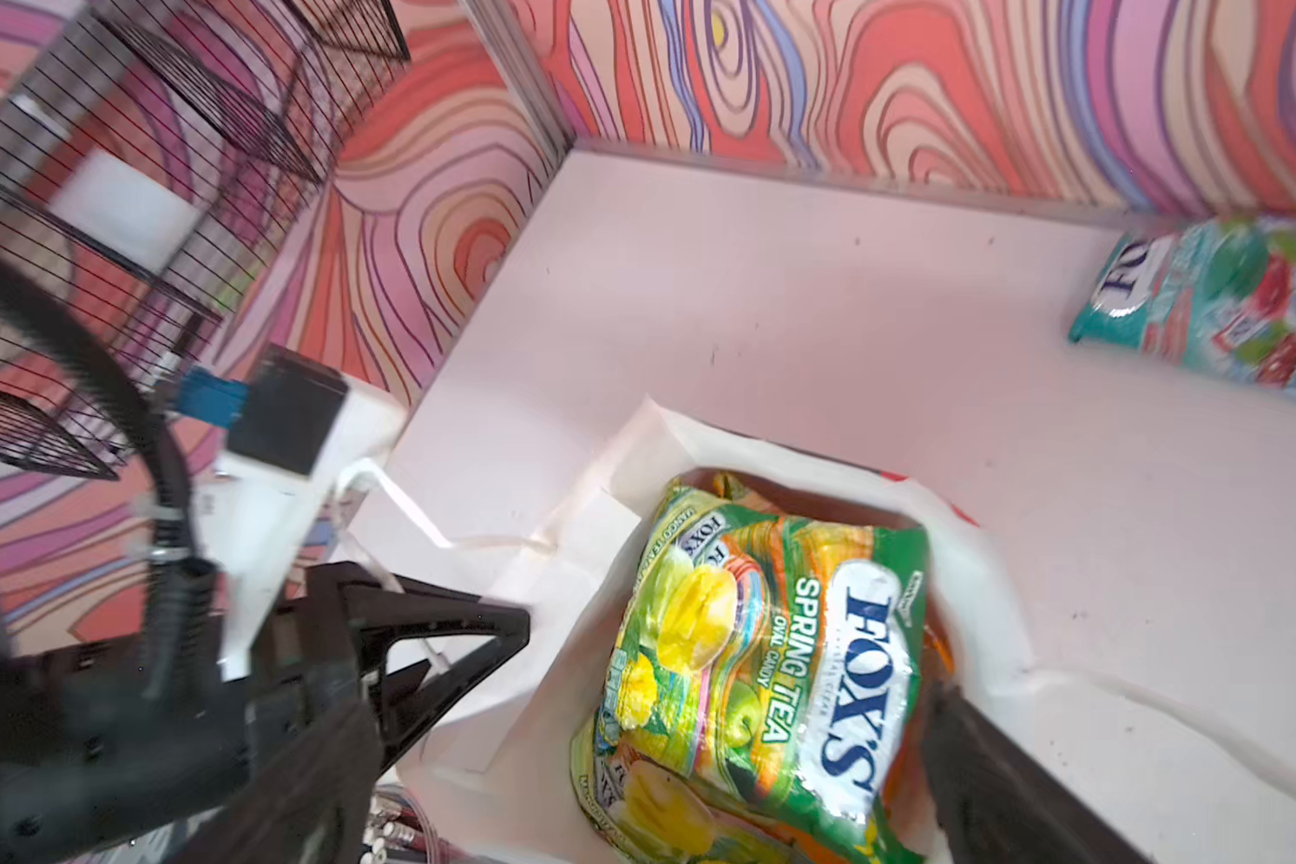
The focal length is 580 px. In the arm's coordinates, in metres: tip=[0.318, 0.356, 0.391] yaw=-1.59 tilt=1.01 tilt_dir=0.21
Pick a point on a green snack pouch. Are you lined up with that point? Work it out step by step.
Green snack pouch: pixel (769, 674)
Spot straight below the gripper: (778, 737)
Gap right in the picture ≈ -0.001 m
Gap up in the picture ≈ 0.022 m
Picture right, in the arm's axes = (cos(yaw), sin(yaw)) = (cos(-1.59), sin(-1.59)) = (-0.019, -1.000)
Picture up, in the arm's axes = (-sin(yaw), cos(yaw)) = (1.000, -0.019)
Move = gap right · picture right + gap up · picture up = -0.001 · (-0.019, -1.000) + 0.022 · (1.000, -0.019) = (0.022, 0.001) m
New position = tip + move = (0.318, 0.356) + (0.022, 0.001) = (0.340, 0.357) m
Length of the move = √(0.022² + 0.001²) = 0.022 m
Lined up (within 0.02 m)? 0.022 ≥ 0.02, so no
